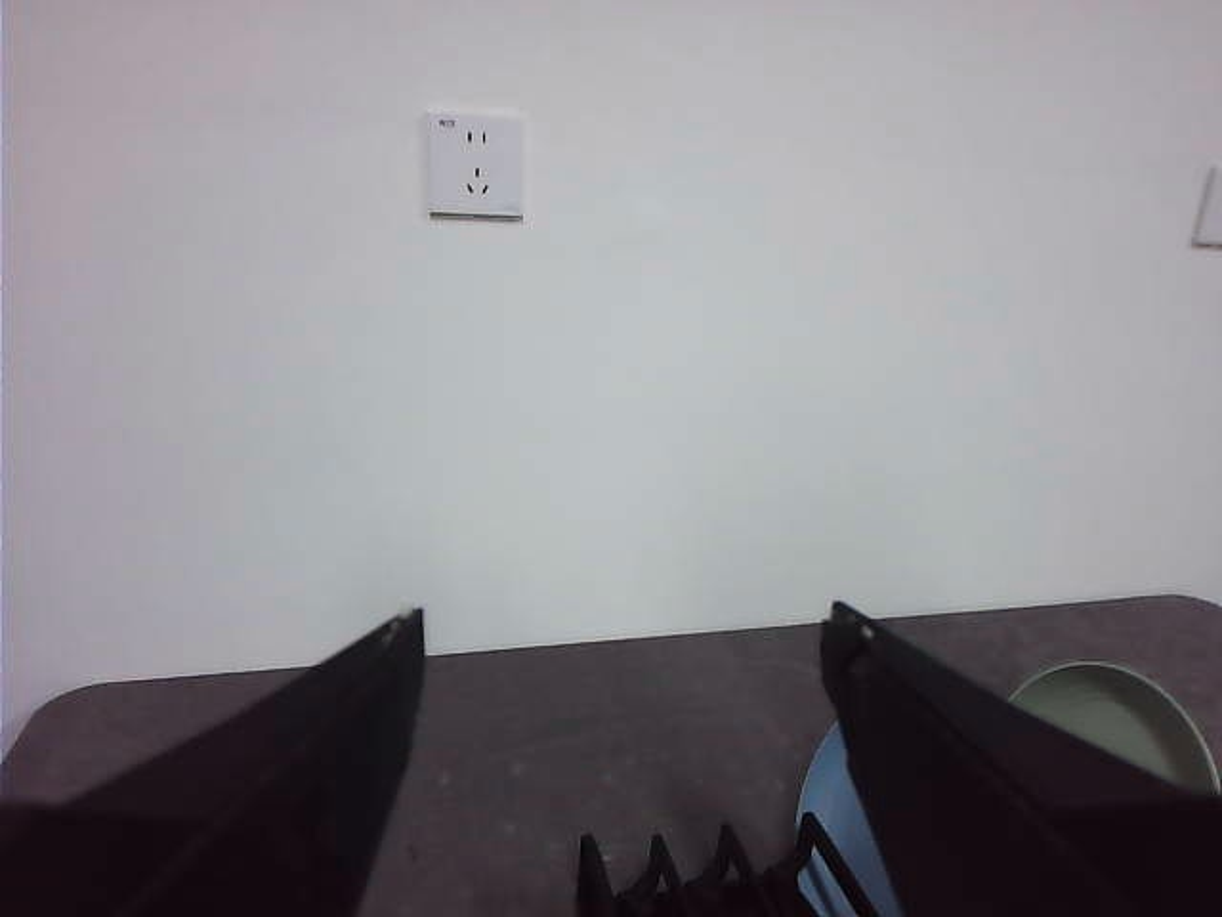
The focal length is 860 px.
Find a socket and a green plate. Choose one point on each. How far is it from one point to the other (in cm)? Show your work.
Socket: at (476, 165), depth ≈ 79.4 cm
Green plate: at (1127, 717), depth ≈ 66.4 cm
Offset in the image plane ≈ 69.7 cm
Depth offset = 79.4 - 66.4 = 13.0 cm
Distance = sqrt(offset in the image plane^2 + depth offset^2) = sqrt(69.7^2 + 13.0^2) = 70.9 cm
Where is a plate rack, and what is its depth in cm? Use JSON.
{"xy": [716, 875], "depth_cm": 63.3}
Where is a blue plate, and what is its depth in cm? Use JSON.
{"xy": [829, 793], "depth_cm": 66.8}
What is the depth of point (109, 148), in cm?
72.0
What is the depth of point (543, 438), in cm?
89.2
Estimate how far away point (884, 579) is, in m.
1.057
